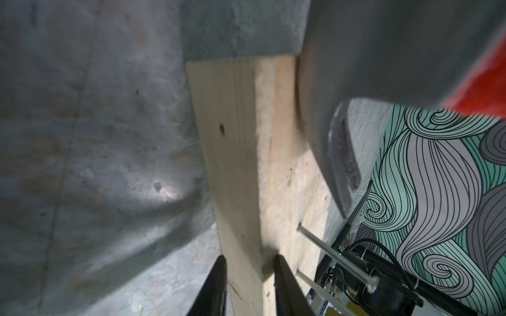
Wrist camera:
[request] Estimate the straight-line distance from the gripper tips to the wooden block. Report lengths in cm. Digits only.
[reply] 5.1
